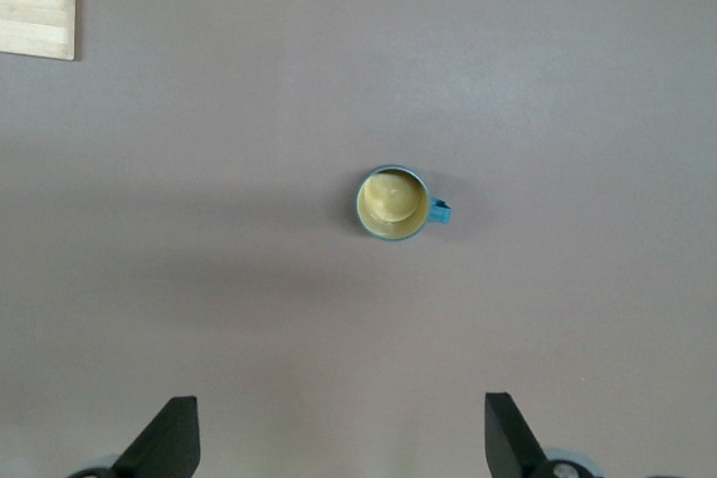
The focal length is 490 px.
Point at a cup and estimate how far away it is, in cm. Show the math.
Location: (394, 201)
Opposite edges: (366, 177), (419, 230)
Span in the image = √((419 − 366)² + (230 − 177)²) = 75 px
Physical span ≈ 9.4 cm
Distance from the camera = focal length × physical span ÷ span in the image = 490 × 9.4 ÷ 75 = 61.4 cm
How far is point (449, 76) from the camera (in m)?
0.586
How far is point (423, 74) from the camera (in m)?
0.586
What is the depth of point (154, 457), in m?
0.120
